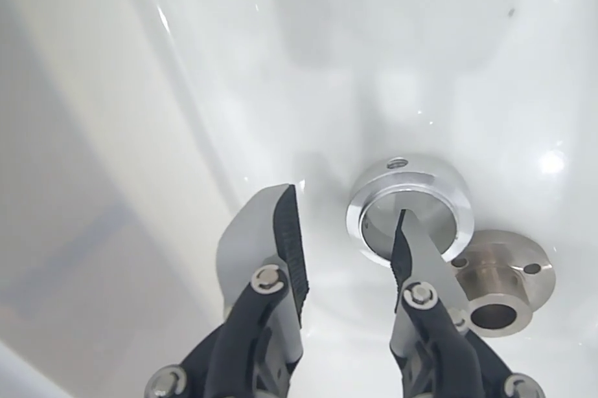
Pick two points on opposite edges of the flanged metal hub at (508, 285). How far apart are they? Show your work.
Real size ≈ 4.3 cm
Edge pixels: (488, 229), (524, 327)
Apparent size = √((524 - 488)² + (327 - 229)²) = 104 px
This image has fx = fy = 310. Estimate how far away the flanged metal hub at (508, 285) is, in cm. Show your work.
Depth = focal length × real size / apparent size = 310 × 4.3 / 104 = 12.8 cm
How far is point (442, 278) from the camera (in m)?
0.099
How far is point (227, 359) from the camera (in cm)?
7.0
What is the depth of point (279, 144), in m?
0.124
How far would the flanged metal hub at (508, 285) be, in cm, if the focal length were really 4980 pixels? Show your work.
Depth = focal length × real size / apparent size = 4980 × 4.3 / 104 = 205.9 cm
